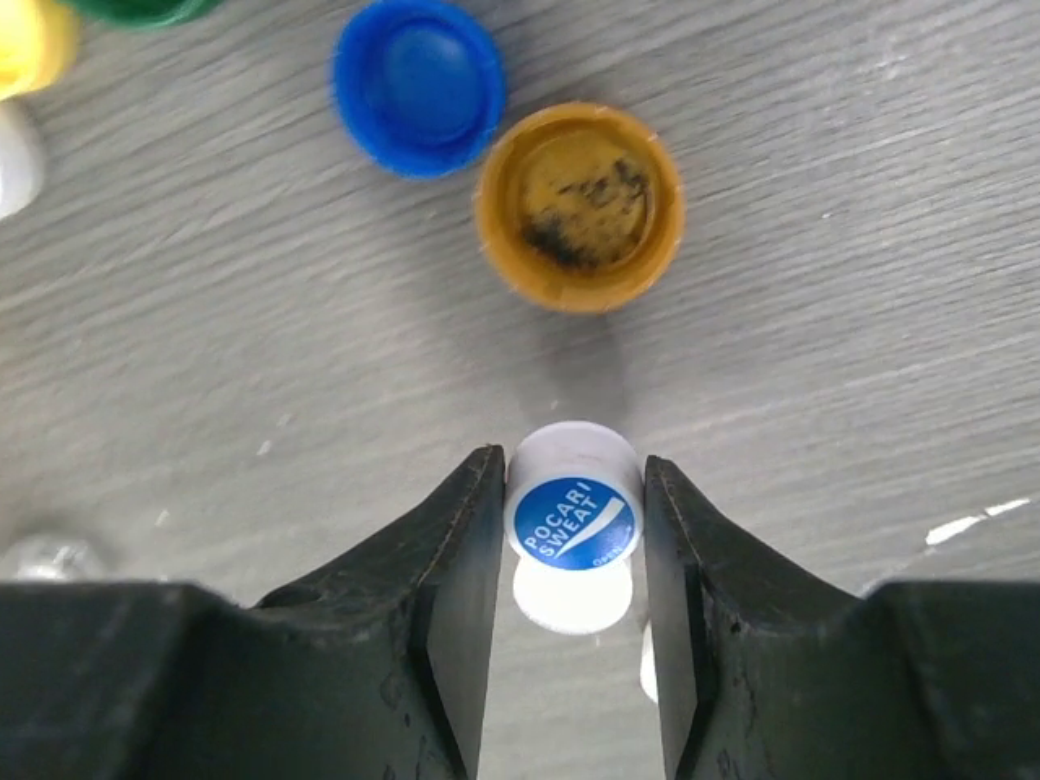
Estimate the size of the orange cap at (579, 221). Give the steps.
True span ~ 4.1 cm
Opposite edges: (579, 103), (579, 312)
Apparent span = 312 - 103 = 209 px
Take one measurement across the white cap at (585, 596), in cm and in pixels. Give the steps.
True span ~ 3.1 cm
Opposite edges: (514, 595), (630, 597)
Apparent span = sqrt((630 - 514)**2 + (597 - 595)**2) = 116 px
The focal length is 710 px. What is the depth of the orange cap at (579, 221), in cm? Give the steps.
Depth = focal length * true span / apparent span = 710 * 4.1 / 209 = 13.9 cm
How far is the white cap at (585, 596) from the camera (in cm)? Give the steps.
Depth = focal length * true span / apparent span = 710 * 3.1 / 116 = 19.0 cm
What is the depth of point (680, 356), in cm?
16.4
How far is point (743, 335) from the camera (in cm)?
16.1
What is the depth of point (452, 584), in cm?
9.2
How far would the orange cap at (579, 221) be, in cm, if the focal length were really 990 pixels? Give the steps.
Depth = focal length * true span / apparent span = 990 * 4.1 / 209 = 19.4 cm
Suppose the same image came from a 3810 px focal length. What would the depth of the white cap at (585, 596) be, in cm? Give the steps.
Depth = focal length * true span / apparent span = 3810 * 3.1 / 116 = 101.8 cm
